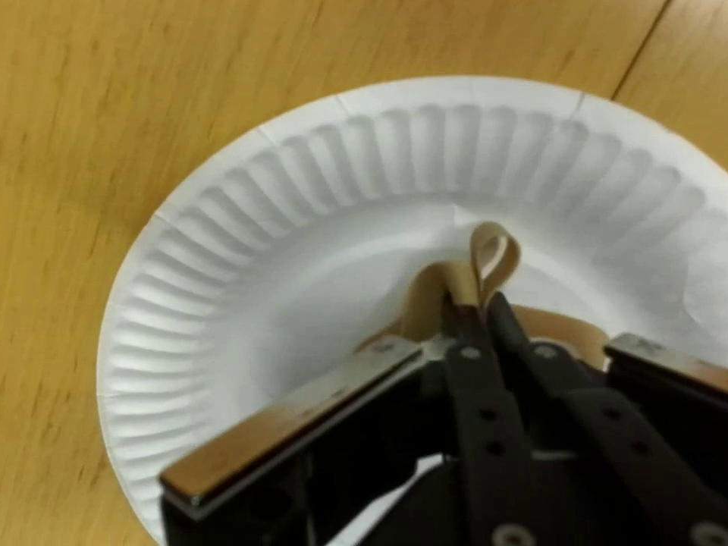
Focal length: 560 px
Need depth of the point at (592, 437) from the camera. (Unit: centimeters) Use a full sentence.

Along the camera's viewing axis, the point at (592, 437) is 8.8 centimeters out.

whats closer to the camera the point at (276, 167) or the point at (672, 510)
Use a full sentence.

Of the point at (276, 167) and the point at (672, 510), nearest the camera position is the point at (672, 510).

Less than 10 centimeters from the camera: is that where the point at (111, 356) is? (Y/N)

N

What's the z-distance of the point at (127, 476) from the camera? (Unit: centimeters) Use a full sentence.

The point at (127, 476) has a depth from the camera of 20.7 centimeters.

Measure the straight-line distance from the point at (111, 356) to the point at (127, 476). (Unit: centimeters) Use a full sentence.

The actual distance between the point at (111, 356) and the point at (127, 476) is close to 5.0 centimeters.

